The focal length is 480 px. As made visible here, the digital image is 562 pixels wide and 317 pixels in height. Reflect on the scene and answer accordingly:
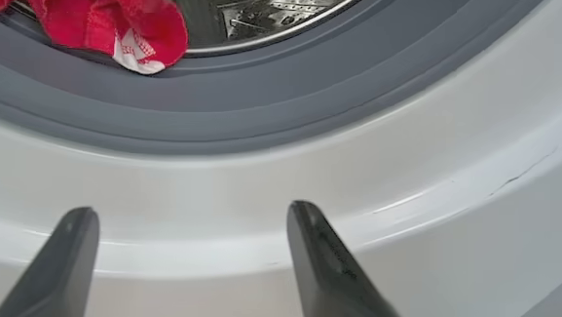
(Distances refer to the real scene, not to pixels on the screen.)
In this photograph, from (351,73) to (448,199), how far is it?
9.2 centimetres

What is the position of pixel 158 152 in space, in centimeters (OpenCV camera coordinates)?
(-5.9, -0.2, 22.2)

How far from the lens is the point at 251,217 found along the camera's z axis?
0.873 ft

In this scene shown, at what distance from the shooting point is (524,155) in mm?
251

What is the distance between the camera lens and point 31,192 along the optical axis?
8.67 inches

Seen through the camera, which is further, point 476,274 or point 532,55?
point 476,274

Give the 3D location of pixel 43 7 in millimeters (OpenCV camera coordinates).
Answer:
(-108, -69, 200)

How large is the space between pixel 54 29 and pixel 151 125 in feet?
0.219

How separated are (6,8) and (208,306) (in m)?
0.207

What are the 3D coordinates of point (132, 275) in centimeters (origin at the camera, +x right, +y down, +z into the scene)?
(-8.3, 6.6, 25.8)

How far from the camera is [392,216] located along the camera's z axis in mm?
271

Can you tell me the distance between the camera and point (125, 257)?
25.7cm

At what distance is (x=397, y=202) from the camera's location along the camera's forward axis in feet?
0.883

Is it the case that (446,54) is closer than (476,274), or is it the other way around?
(446,54)

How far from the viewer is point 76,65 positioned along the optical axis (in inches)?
8.21

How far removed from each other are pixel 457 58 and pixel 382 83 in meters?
0.032

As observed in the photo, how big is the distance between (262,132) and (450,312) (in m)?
0.227

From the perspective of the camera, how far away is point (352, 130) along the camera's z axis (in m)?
0.235

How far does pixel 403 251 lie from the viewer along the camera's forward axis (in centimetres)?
28.7

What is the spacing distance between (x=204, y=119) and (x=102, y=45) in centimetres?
6.2

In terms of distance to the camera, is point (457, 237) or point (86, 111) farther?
point (457, 237)
